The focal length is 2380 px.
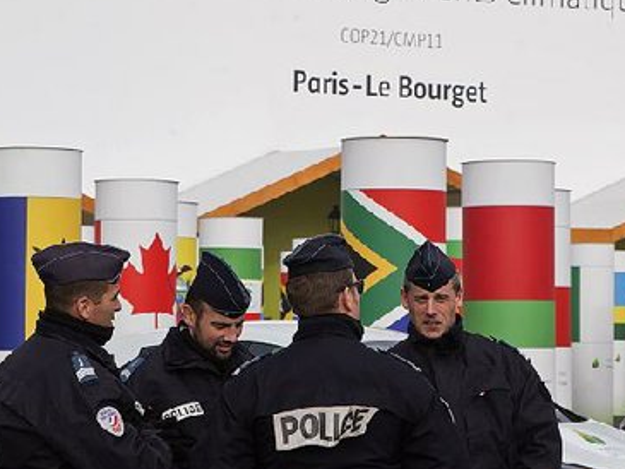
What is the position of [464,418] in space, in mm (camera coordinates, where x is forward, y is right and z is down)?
(7249, 463, 560)

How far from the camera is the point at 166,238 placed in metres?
20.1

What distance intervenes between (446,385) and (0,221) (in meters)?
10.7

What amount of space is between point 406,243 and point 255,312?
12120 mm

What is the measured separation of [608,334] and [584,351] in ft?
1.49

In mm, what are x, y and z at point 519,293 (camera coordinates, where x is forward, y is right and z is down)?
(17466, 1517, 433)

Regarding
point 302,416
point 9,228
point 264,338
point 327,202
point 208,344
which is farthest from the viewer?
point 327,202

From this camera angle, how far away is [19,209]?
17.6m

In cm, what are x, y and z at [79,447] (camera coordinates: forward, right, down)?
(639, -63, 57)

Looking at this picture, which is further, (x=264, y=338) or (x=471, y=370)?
(x=264, y=338)

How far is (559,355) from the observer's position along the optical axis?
24114 millimetres

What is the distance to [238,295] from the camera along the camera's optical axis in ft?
23.2

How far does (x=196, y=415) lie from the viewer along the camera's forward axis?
7.04 meters

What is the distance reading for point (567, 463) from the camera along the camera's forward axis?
12095mm

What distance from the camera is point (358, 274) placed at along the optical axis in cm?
645

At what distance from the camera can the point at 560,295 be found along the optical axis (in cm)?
2889

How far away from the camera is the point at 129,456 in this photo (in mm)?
6416

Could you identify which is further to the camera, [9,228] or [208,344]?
[9,228]

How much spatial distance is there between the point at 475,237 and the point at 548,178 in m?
0.72

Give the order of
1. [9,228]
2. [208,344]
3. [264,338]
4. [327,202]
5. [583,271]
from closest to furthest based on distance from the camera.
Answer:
1. [208,344]
2. [264,338]
3. [9,228]
4. [583,271]
5. [327,202]

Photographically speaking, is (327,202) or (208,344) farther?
(327,202)

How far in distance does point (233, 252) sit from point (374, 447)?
2201 cm

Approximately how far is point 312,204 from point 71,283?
38506 millimetres
